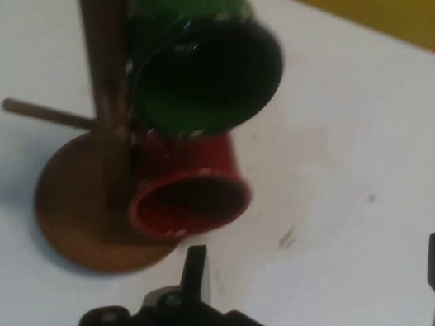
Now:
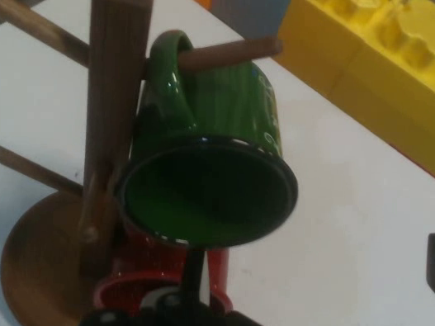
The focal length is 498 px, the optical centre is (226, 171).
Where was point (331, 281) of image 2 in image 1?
[328, 163]
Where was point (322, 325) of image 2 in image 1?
[330, 201]
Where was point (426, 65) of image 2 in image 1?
out of view
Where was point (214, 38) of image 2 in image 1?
out of view
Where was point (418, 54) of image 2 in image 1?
out of view
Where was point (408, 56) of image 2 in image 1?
out of view
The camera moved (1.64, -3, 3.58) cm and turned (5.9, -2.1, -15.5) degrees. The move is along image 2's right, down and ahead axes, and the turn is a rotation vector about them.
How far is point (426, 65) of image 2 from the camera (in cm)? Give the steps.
In image 1: out of view, so can't triangulate
Depth ≈ 85.4 cm
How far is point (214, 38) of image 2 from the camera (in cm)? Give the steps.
In image 1: out of view, so can't triangulate
Depth ≈ 63.0 cm
